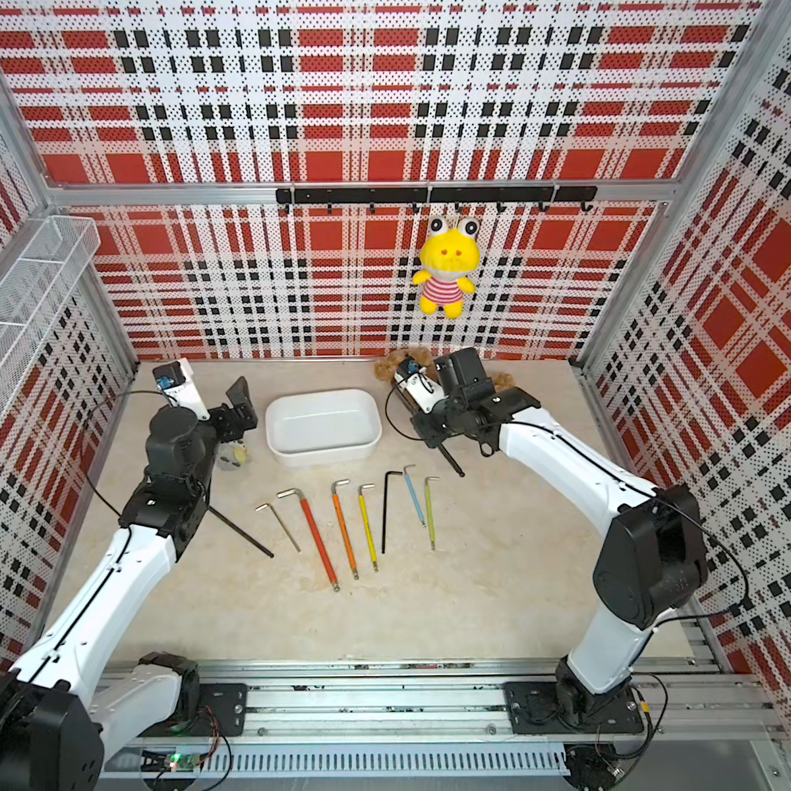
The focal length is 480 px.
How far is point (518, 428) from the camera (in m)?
0.597
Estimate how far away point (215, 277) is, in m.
1.102
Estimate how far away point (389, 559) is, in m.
0.913
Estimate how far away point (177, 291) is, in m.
1.131
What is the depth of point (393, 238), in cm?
102.3
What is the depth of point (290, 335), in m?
1.253
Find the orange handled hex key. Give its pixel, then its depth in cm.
(344, 528), 94.3 cm
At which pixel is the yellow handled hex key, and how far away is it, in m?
(366, 521), 0.955 m
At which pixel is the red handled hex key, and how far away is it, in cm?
(309, 517), 95.7 cm
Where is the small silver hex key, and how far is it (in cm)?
(265, 505), 97.7 cm
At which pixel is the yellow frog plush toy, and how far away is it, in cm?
(449, 252), 92.9 cm
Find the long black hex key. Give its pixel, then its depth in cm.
(210, 507), 97.7 cm
